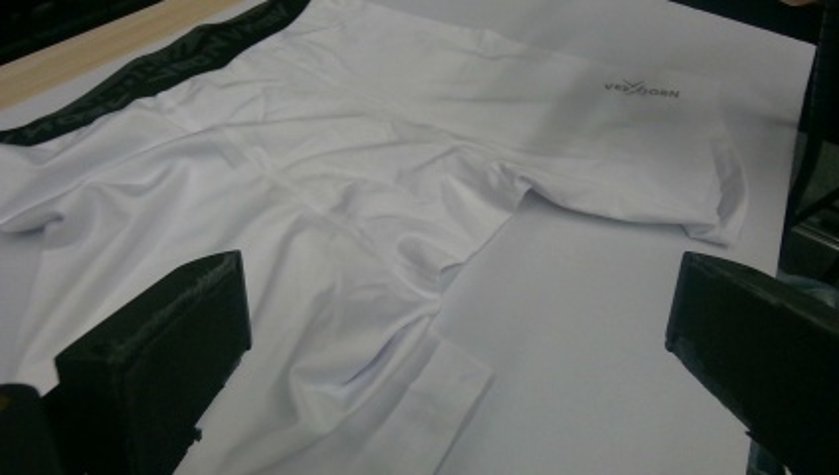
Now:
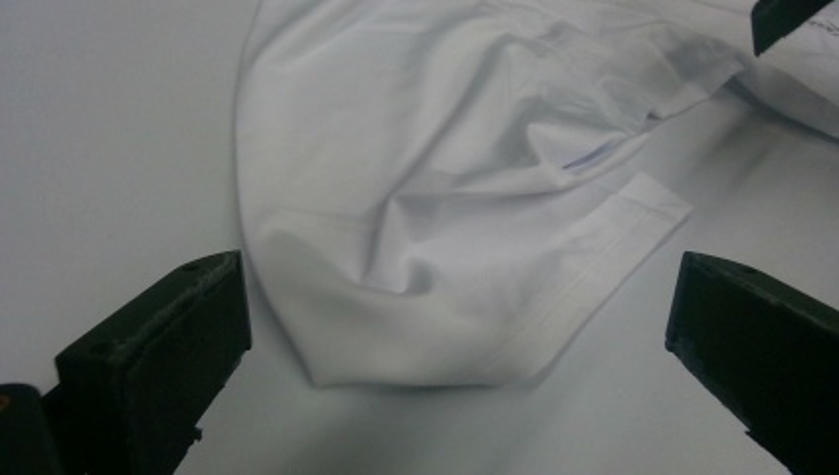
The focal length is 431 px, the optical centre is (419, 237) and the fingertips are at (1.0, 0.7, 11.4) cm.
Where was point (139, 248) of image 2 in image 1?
out of view
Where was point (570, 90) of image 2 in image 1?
[363, 267]
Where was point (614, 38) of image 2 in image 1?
[410, 182]
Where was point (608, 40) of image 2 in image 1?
[404, 186]
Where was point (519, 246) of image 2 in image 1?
out of view
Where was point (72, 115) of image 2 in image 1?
out of view
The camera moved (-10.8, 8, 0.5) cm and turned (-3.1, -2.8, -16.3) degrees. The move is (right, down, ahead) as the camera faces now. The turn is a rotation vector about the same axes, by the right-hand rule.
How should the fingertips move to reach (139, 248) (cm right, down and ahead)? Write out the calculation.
Match in image 1: out of view, so can't triangulate
Depth by eye ≈ 15.3 cm
Right of the camera = (x - centre x) × depth / focal length = (139 - 419) × 15.3 / 431 = -9.9 cm
Down from the camera = (y - centre y) × depth / focal length = (248 - 237) × 15.3 / 431 = 0.4 cm
Offset = (right, down, depth) - fingertips = (-9.9, 0.4, 15.3) - (1.0, 0.7, 11.4) = (-10.9, -0.3, 3.9) cm
Between the fingers? no
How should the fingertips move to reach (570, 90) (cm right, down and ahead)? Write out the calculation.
Match in image 1: (363, 267)
Lens distortion: small
Corrected for the turn = (363, 267) rotated by (3.1, 2.8, 16.3) degrees = (381, 230)
Shift in x = 381 - 570 = -189 px
Pixels from centre = 381 - 419 = -38 px
Depth = (focal length × move right - pixels from centre × move ahead) / shift = (431 × (-10.8) - (-38) × 0.5) / (-189) = (-4654.8 - (-19)) / (-189) = -4635.8 / (-189) = 24.5 cm
Right of the camera = (x - centre x) × depth / focal length = (570 - 419) × 24.5 / 431 = 8.6 cm
Down from the camera = (y - centre y) × depth / focal length = (90 - 237) × 24.5 / 431 = -8.4 cm
Offset = (right, down, depth) - fingertips = (8.6, -8.4, 24.5) - (1.0, 0.7, 11.4) = (7.6, -9.1, 13.1) cm
Between the fingers? no
